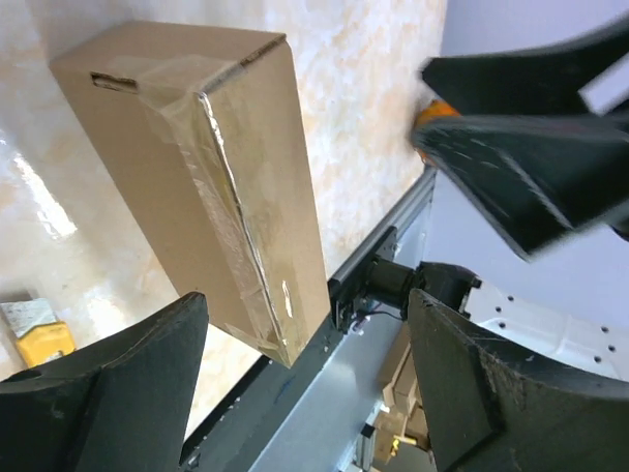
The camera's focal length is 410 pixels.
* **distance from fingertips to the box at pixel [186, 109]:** 3.1 inches
